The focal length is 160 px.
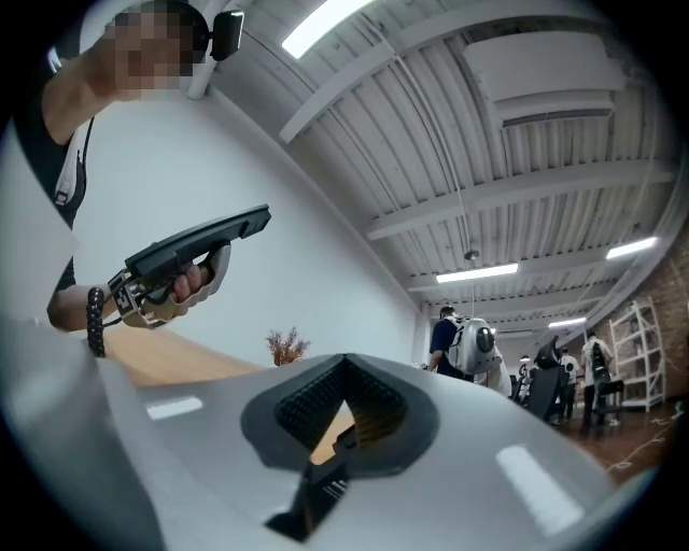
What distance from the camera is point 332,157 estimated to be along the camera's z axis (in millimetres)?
1852

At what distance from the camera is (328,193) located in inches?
77.26

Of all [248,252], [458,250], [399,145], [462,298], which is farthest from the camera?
[462,298]

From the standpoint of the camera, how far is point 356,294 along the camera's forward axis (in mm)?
2295

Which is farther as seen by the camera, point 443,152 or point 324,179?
point 324,179

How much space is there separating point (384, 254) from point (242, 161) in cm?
247.5

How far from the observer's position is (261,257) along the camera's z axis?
4.433 feet

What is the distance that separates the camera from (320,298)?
1797 millimetres

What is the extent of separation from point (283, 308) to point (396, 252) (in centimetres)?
240.1

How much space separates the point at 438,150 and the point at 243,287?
2.413 metres

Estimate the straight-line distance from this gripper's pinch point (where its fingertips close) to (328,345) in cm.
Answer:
186.1

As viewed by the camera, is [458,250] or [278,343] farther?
[458,250]

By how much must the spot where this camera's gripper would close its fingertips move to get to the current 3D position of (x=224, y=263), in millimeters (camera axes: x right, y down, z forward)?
(-155, -68, 81)

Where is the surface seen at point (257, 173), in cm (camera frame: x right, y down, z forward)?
(-88.3, -101.1, 136.2)

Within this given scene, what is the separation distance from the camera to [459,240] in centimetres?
236.7

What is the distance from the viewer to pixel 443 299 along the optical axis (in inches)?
157.49

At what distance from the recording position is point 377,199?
88.29 inches

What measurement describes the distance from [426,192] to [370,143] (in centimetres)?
95.7

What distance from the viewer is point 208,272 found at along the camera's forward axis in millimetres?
176

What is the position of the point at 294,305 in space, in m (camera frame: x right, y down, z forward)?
(-0.505, 0.303, 1.540)

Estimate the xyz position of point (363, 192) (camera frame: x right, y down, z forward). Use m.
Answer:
(0.253, -1.194, 2.199)

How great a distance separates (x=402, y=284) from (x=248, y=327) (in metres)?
2.934

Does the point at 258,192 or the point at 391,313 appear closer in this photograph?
the point at 258,192

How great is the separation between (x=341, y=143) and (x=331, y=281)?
1.708m

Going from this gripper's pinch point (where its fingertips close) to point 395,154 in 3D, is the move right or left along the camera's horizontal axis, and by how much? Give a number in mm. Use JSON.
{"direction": "right", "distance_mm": 596}

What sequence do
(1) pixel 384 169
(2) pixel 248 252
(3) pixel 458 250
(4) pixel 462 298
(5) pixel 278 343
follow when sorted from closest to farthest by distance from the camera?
(5) pixel 278 343 → (2) pixel 248 252 → (1) pixel 384 169 → (3) pixel 458 250 → (4) pixel 462 298

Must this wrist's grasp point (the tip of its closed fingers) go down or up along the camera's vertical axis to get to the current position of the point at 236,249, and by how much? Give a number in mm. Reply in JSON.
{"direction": "up", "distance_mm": 262}
